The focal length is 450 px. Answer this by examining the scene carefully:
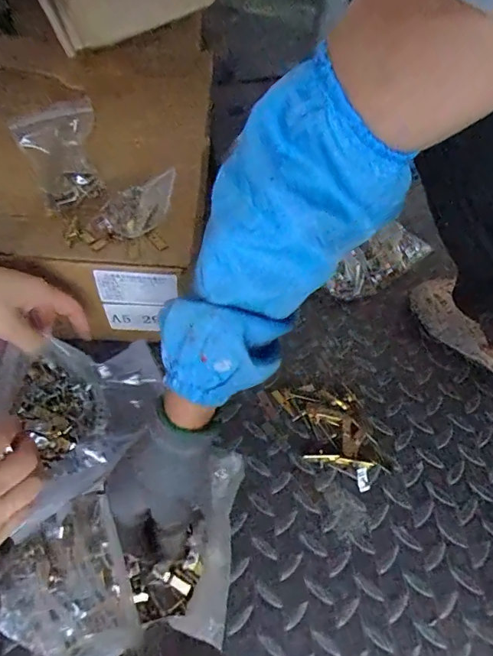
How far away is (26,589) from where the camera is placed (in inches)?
14.65

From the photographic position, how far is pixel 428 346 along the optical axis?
57.0 cm

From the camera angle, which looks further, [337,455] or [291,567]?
[337,455]

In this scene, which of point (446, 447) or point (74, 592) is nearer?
point (74, 592)

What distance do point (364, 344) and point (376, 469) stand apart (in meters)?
0.159

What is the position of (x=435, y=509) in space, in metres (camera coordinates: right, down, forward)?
(0.196, 0.188, 0.462)

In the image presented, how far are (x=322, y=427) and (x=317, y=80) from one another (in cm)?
35.7

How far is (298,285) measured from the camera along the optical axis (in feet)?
1.005

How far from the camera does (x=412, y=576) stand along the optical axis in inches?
16.75

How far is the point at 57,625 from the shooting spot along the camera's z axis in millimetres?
369

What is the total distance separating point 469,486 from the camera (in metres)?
0.478

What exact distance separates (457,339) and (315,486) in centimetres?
25.8

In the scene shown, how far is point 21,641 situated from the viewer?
0.366 m

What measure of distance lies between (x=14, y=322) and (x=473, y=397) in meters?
0.504

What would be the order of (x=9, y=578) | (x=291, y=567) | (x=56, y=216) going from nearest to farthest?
(x=9, y=578), (x=291, y=567), (x=56, y=216)

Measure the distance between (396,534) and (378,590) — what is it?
0.056m

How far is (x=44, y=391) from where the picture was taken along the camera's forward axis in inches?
18.91

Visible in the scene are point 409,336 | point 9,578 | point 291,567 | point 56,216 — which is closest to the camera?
point 9,578

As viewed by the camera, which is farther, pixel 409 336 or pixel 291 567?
pixel 409 336

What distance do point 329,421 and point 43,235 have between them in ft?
1.210

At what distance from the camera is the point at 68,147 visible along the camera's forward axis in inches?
17.80

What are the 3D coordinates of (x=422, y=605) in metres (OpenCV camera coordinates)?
(0.163, 0.259, 0.413)

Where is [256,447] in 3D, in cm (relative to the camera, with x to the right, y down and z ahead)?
(1.1, 13.0, 48.3)
